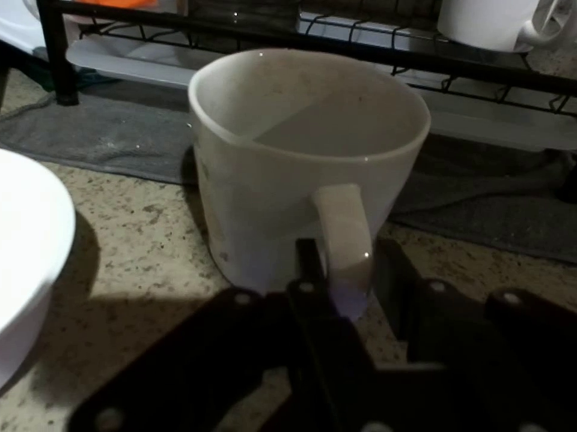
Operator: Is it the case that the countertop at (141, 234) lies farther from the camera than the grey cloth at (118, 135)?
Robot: no
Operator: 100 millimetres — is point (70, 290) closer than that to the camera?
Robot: no
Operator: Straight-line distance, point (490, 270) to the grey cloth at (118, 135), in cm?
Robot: 25.8 centimetres
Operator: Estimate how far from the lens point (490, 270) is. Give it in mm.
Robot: 262 millimetres
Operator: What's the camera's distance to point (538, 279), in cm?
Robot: 26.1 centimetres
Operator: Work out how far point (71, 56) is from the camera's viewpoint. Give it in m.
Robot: 0.316 metres
